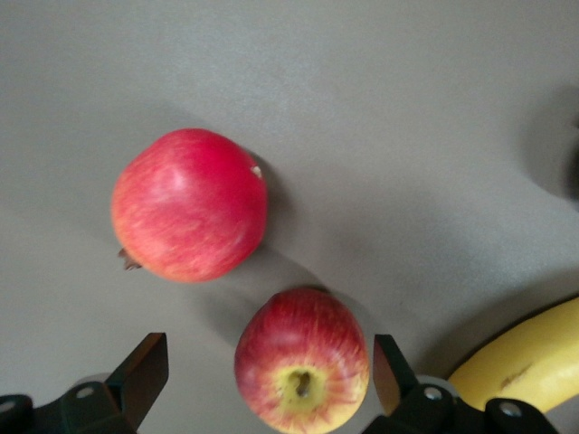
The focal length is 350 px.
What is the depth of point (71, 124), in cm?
22.1
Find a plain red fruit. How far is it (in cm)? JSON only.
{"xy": [190, 205], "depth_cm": 15.1}
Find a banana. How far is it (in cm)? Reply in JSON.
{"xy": [520, 365], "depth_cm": 19.1}
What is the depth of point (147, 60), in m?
0.210
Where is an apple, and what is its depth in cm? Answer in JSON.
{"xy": [302, 372], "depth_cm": 17.3}
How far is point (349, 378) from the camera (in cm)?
16.8
